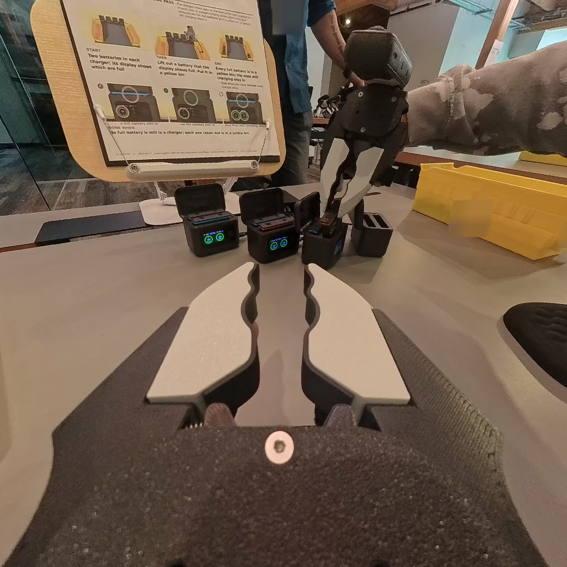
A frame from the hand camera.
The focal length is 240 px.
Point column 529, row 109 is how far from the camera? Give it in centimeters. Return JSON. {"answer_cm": 26}
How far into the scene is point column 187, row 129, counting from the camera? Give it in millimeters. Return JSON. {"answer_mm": 391}
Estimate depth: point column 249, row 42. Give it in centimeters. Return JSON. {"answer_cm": 41}
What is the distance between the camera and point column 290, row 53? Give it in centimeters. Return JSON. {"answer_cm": 86}
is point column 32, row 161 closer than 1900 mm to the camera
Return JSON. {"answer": false}
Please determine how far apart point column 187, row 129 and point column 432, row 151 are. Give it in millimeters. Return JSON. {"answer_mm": 805}
